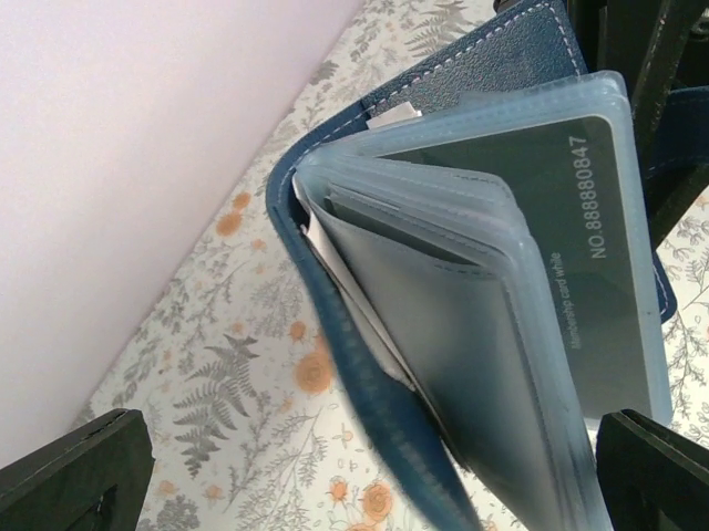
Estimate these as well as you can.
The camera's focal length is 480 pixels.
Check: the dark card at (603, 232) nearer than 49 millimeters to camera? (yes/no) No
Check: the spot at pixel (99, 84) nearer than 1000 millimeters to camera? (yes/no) Yes
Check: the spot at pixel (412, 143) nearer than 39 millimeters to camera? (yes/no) No
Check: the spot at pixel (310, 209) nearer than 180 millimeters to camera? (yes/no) Yes
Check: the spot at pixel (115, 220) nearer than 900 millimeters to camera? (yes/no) Yes
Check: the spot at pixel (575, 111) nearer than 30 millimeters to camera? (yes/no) No
